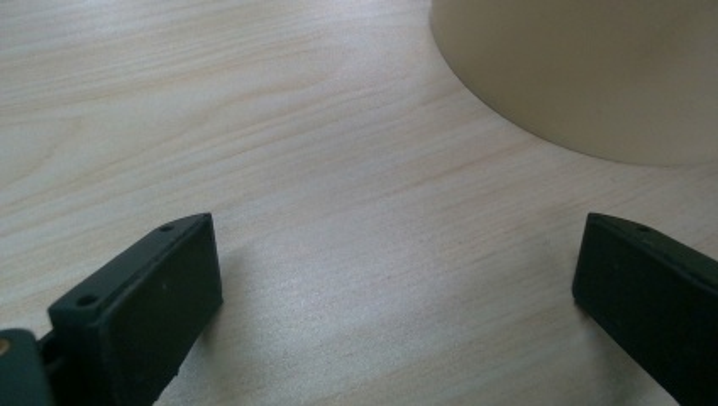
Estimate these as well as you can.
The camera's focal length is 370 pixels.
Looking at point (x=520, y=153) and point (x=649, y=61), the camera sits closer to point (x=649, y=61).
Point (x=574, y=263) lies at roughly 11cm from the camera.
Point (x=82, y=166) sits 12cm from the camera.
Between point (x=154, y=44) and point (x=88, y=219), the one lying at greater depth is point (x=154, y=44).
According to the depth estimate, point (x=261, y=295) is 10cm from the camera.
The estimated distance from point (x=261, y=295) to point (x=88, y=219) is 6cm.
